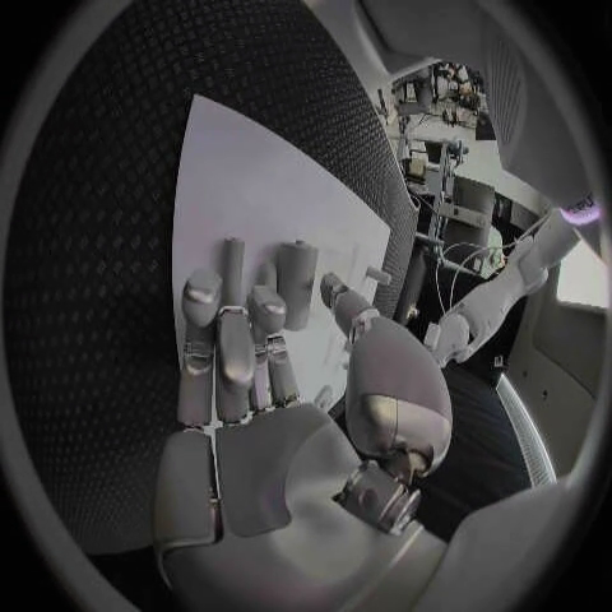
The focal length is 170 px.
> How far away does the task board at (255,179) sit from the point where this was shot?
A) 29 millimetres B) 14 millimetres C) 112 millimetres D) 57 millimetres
C) 112 millimetres
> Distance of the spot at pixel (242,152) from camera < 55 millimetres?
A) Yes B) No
B) No
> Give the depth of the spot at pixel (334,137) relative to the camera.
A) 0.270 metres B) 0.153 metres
B) 0.153 metres
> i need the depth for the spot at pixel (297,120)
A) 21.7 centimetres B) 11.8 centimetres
B) 11.8 centimetres
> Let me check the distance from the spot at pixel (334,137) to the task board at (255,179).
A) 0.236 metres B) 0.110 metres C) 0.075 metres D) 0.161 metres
B) 0.110 metres
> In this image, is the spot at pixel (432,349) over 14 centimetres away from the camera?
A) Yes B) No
A) Yes
